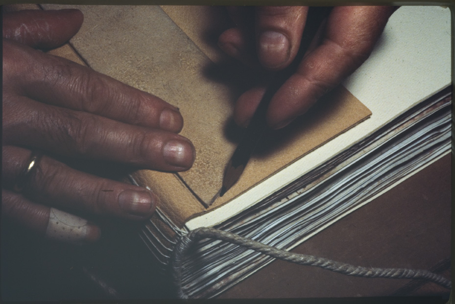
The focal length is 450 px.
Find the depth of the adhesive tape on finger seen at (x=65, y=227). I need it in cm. Approximately 20.3 centimeters
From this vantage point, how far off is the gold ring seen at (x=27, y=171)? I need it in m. Approximately 0.199 meters
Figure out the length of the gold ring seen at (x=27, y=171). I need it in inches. Approximately 0.8 inches
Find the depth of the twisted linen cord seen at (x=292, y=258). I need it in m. Approximately 0.208 meters
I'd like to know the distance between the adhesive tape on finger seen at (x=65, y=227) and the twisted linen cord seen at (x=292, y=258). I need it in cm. Approximately 10.3 centimeters
